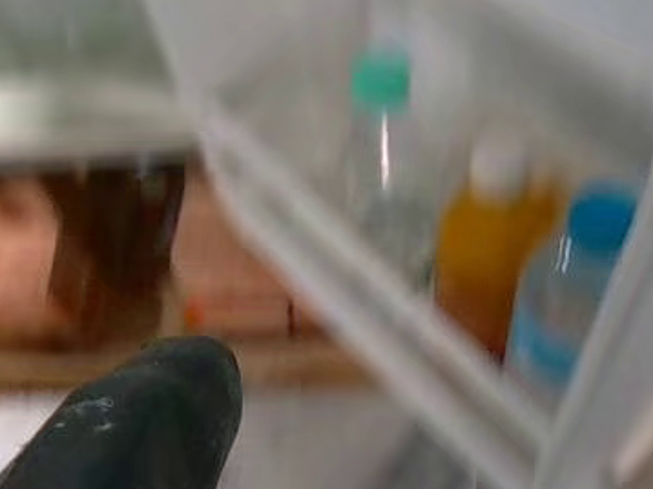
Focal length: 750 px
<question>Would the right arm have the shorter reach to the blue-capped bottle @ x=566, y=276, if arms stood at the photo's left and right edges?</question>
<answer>yes</answer>
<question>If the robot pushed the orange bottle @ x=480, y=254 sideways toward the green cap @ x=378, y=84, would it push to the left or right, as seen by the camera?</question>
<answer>left</answer>
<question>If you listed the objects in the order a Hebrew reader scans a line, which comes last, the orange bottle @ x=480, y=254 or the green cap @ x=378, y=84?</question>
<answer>the green cap</answer>
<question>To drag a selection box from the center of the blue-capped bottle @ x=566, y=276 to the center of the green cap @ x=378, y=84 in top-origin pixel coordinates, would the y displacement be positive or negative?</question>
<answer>negative</answer>
